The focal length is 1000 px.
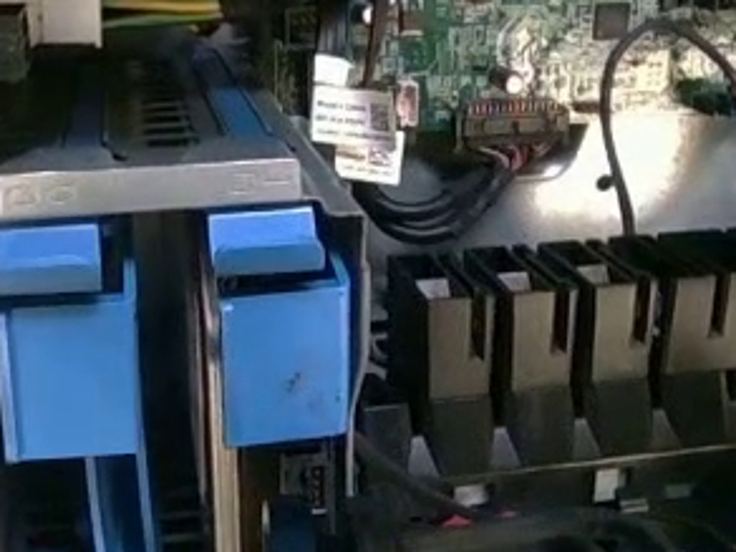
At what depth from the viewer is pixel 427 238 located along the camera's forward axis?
0.29m

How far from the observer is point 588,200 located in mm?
331

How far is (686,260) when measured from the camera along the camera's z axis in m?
0.26

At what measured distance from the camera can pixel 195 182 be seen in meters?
0.14

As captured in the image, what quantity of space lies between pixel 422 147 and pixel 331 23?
0.08 metres

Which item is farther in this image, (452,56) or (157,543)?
(452,56)

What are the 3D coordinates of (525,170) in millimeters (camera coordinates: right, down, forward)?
(49, -34, 318)

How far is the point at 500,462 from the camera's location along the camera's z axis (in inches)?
9.71

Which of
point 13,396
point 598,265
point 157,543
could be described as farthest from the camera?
point 598,265

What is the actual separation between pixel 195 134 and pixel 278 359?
43mm

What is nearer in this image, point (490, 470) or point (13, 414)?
point (13, 414)

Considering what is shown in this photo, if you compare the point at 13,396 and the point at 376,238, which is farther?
the point at 376,238

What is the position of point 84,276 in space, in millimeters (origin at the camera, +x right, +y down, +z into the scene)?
(-41, 0, 141)

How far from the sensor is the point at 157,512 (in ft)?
0.70

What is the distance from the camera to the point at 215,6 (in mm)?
202

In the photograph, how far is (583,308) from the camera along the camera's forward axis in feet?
0.81

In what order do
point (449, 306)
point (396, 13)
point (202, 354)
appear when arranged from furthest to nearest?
point (396, 13)
point (449, 306)
point (202, 354)

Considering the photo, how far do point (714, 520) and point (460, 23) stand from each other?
150mm

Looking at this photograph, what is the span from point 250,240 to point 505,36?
17.0cm

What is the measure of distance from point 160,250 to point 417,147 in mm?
147

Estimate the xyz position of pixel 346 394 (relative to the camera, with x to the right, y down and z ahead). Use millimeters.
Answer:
(-4, 19, 164)

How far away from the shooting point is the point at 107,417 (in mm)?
154

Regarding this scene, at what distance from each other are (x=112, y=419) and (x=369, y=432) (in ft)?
0.31
